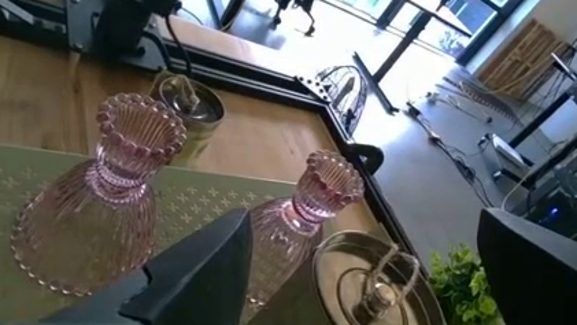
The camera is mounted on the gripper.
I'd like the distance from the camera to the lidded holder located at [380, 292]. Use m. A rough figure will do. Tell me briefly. The depth is 0.2 meters.
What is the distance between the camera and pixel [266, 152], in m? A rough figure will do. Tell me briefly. Looks like 0.7 meters.
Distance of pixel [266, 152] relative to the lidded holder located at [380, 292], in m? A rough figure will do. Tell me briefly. Just about 0.5 meters.
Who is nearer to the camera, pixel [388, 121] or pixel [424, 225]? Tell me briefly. Pretty sure it's pixel [424, 225].
